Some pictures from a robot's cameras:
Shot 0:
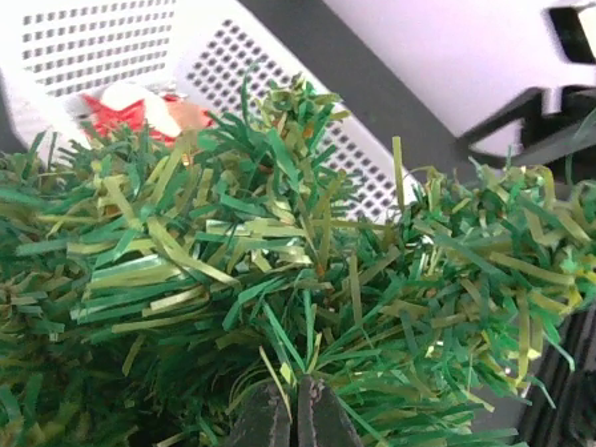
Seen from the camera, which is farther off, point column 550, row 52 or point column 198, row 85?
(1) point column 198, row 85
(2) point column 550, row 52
2
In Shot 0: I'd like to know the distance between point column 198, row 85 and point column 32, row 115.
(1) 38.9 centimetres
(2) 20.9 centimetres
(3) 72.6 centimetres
2
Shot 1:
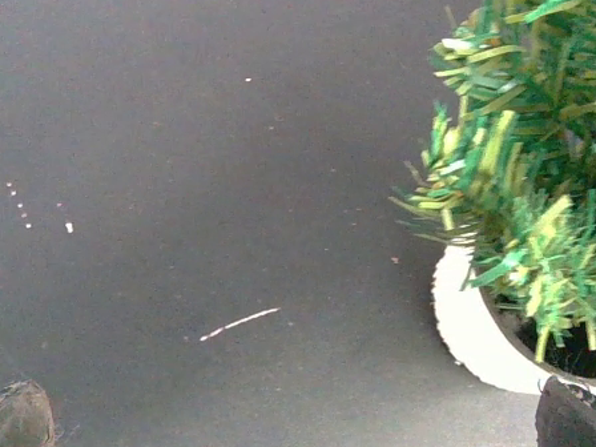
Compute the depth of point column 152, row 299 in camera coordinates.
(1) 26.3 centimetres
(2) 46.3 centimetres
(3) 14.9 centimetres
1
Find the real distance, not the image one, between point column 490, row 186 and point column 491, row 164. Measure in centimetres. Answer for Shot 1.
0.5 centimetres
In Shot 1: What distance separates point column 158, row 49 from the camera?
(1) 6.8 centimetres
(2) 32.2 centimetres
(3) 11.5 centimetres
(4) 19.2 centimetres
2
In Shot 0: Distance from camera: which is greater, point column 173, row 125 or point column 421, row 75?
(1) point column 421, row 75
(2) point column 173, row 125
1
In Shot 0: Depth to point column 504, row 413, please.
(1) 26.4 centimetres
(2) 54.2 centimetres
2
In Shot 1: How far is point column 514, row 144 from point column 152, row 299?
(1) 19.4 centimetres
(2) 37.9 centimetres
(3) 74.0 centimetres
1
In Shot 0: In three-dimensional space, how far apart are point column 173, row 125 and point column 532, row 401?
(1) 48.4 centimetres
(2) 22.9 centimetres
1
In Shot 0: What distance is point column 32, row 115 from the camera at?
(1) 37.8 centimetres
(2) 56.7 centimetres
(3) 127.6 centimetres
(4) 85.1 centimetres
1
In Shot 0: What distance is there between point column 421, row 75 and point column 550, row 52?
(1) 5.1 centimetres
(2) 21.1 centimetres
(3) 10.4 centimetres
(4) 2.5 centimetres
2
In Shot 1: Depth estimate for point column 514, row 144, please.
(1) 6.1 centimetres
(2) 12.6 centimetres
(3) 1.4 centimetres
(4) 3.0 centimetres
2
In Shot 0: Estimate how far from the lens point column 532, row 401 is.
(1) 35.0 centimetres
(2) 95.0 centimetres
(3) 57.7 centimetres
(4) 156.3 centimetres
3
